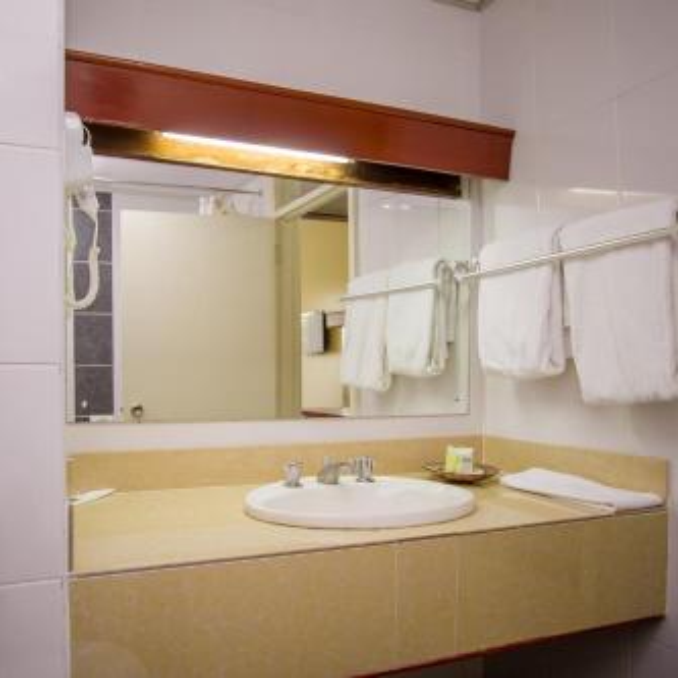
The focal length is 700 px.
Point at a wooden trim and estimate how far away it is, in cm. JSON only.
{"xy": [277, 117], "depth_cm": 169.3}
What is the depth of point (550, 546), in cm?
136.4
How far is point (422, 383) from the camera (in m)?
1.968
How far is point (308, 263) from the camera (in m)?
1.831
